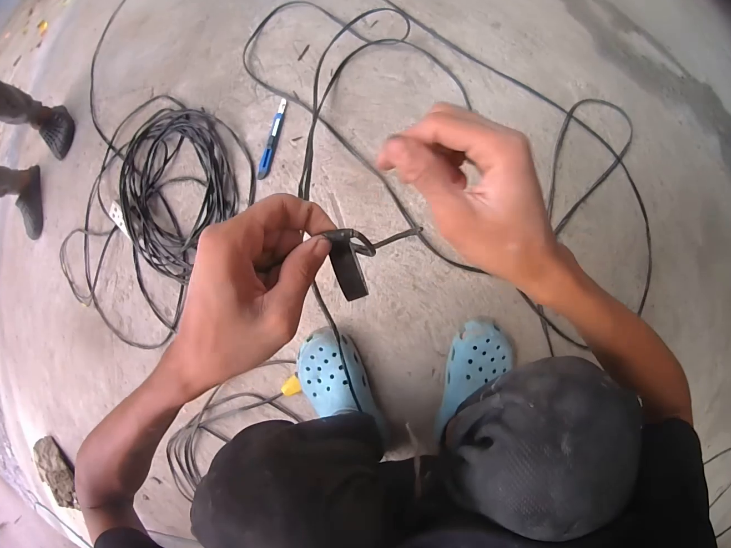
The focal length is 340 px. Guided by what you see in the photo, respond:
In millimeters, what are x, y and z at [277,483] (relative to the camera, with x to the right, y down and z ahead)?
(-48, 111, 155)

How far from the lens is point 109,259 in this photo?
24.84 inches

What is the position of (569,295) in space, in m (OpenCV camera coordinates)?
(0.132, 0.012, 0.194)

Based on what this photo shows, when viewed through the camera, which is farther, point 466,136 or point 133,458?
point 133,458

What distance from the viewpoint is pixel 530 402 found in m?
0.16

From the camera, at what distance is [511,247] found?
0.18 meters

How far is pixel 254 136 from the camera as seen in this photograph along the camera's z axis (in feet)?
1.86

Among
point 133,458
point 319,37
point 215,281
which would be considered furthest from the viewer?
point 319,37

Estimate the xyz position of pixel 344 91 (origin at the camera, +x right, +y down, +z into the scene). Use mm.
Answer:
(-37, -324, 546)

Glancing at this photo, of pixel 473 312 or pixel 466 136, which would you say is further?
pixel 473 312

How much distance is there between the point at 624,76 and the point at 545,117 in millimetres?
254

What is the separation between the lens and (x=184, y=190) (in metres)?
0.60

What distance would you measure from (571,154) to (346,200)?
417 millimetres

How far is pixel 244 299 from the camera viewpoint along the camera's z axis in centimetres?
17.8

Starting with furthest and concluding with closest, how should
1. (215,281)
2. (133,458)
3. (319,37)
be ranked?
(319,37), (133,458), (215,281)

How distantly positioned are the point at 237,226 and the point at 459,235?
122 millimetres

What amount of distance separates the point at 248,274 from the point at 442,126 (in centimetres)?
13.5

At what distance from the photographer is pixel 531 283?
7.54 inches

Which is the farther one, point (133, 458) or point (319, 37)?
point (319, 37)

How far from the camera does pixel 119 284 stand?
636 millimetres

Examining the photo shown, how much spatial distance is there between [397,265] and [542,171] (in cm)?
31.1

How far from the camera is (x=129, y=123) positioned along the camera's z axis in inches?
23.28

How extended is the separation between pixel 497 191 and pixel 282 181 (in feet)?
1.55
